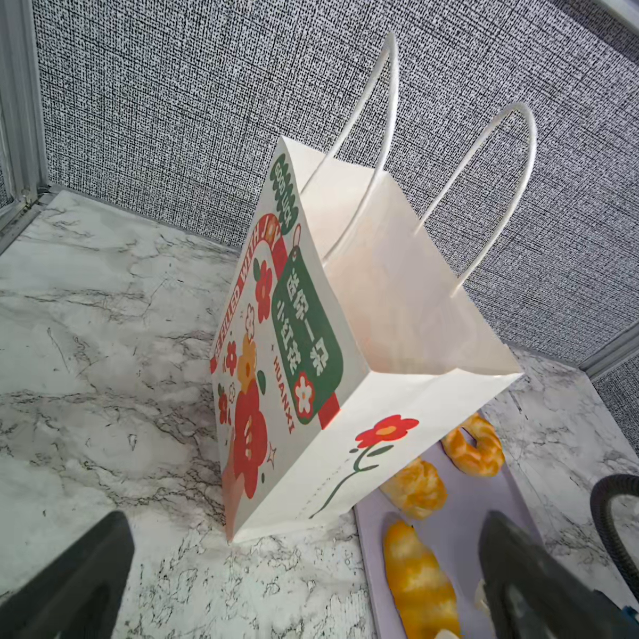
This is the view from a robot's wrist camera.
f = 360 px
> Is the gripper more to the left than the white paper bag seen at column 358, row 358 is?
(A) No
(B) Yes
B
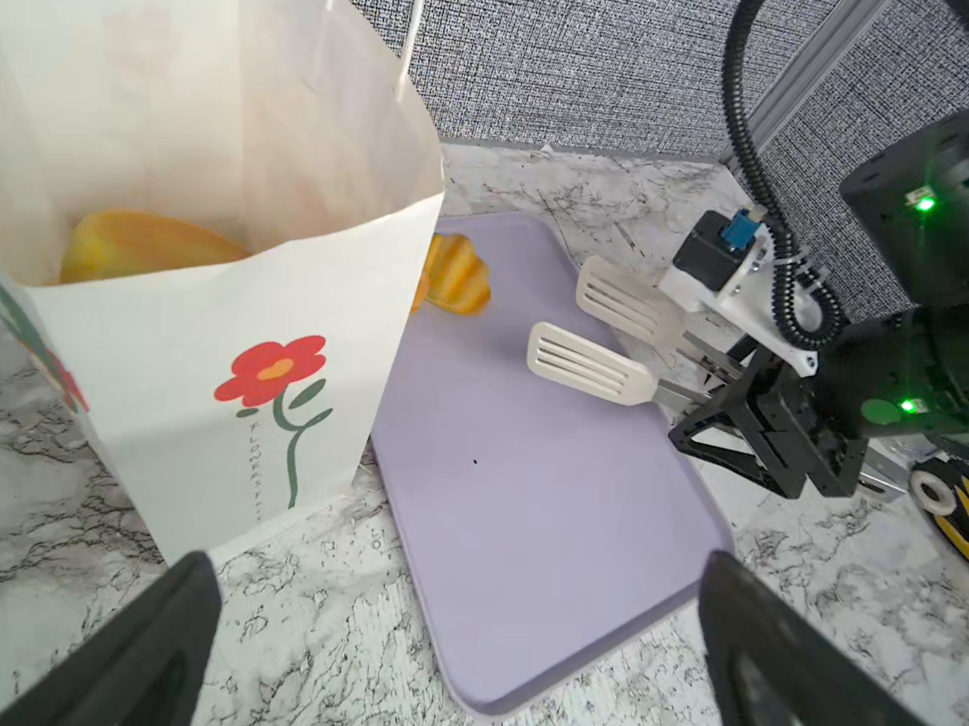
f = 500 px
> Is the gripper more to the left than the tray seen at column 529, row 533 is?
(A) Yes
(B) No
A
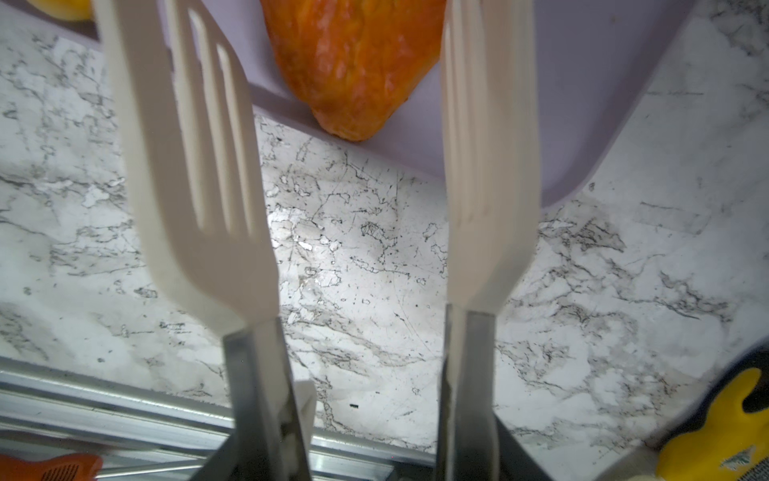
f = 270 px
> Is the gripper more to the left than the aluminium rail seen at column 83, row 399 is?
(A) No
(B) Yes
A
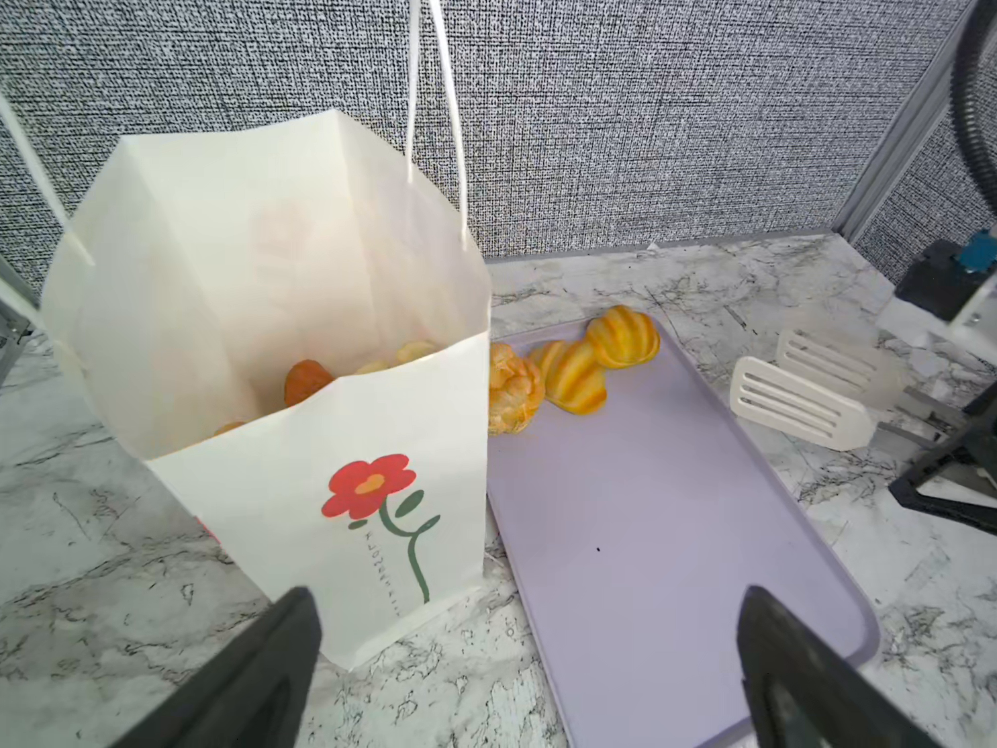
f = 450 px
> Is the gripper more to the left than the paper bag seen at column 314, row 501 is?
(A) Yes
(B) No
B
